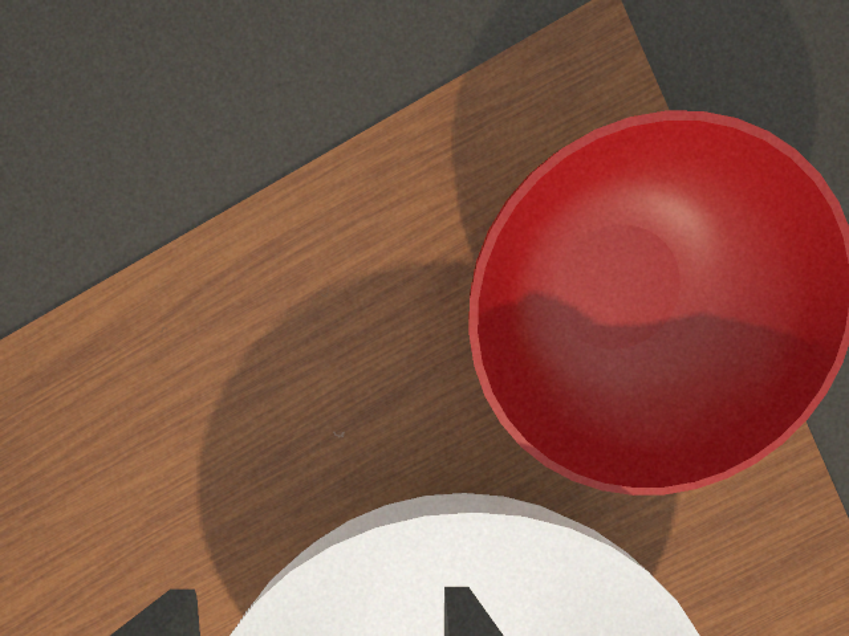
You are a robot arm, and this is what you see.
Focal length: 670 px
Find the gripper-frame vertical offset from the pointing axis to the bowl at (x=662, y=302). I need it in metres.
up by 0.017 m
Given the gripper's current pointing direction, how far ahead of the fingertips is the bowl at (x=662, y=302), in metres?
0.182 m
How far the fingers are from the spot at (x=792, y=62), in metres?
0.275 m
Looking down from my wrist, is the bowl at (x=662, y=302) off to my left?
no
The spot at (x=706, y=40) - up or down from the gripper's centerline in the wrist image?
up
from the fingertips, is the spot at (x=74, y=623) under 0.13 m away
no
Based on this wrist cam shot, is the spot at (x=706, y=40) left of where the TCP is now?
no
